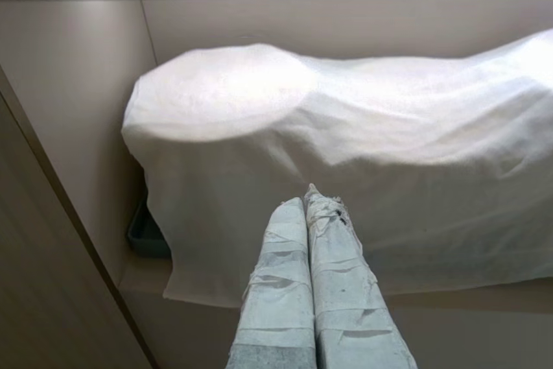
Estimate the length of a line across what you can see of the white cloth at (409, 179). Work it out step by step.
Real span ~ 34.1 cm
Edge pixels: (401, 57), (417, 291)
Span in the image = sqrt((417 - 401)**2 + (291 - 57)**2) = 235 px
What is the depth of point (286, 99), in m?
0.514
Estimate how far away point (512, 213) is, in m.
0.510
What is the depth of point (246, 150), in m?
0.486
